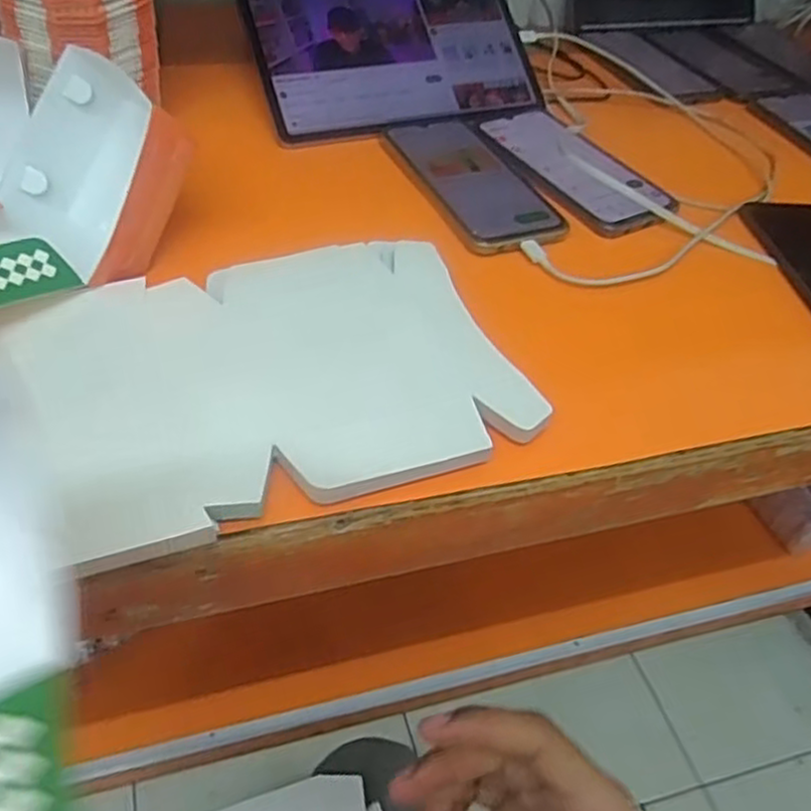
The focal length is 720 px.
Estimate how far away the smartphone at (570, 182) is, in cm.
57.6
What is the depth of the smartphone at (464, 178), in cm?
55.4
